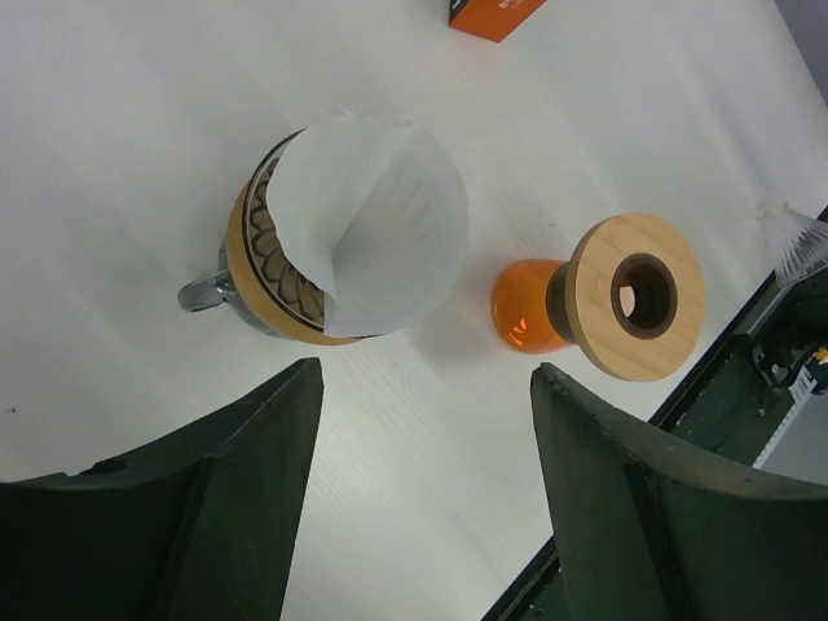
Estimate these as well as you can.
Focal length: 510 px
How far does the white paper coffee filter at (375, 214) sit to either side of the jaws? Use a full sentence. The arm's lateral step to align the jaws with the white paper coffee filter at (375, 214) is 0.028 meters to the left.
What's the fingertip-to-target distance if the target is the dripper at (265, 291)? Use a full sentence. The distance from the fingertips to the dripper at (265, 291) is 0.121 meters.
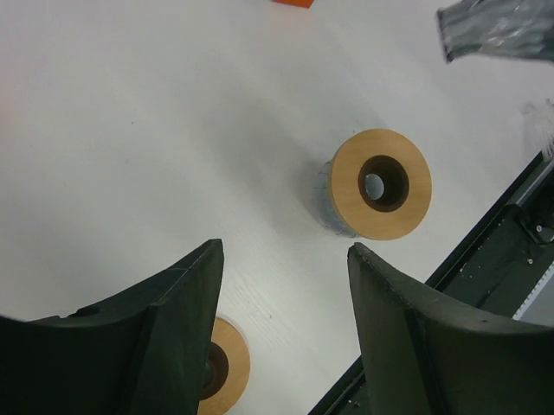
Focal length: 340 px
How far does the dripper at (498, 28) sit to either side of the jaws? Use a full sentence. The arm's lateral step to align the jaws with the dripper at (498, 28) is 0.119 meters to the right.
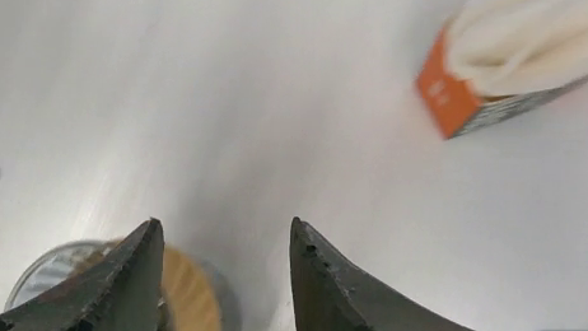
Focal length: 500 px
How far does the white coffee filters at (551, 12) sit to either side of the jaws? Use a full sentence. The arm's lateral step to align the jaws with the white coffee filters at (551, 12) is 0.175 meters to the right.
